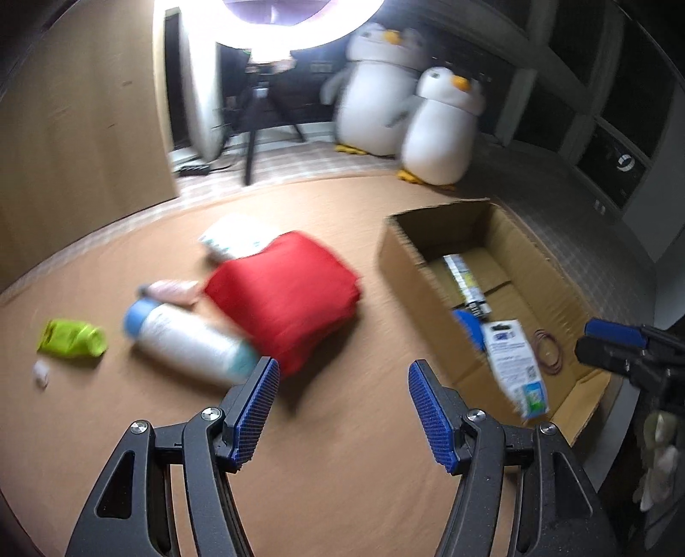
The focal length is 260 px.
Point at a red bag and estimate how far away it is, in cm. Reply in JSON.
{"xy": [289, 294], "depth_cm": 19.4}
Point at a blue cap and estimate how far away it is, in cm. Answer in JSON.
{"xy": [141, 308], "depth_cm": 18.9}
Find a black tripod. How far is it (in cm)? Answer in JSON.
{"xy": [262, 97], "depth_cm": 29.8}
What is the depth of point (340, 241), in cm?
29.8
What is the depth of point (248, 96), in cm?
30.4
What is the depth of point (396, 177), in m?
0.41
